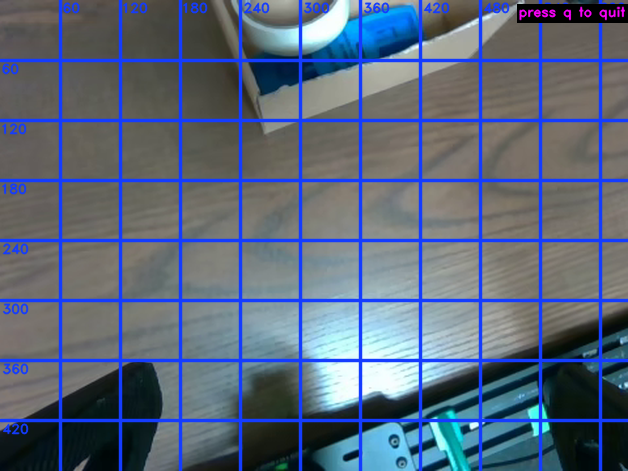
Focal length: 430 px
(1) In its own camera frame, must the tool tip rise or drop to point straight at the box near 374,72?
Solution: Seen from the hand camera, aiming at the box near 374,72 calls for a shift up.
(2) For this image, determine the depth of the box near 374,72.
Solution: The estimated depth of the box near 374,72 from the camera is 11.9in.
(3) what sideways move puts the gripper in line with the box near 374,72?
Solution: Seen from the wrist camera, the box near 374,72 is offset from the fingertips by 0.7in right.
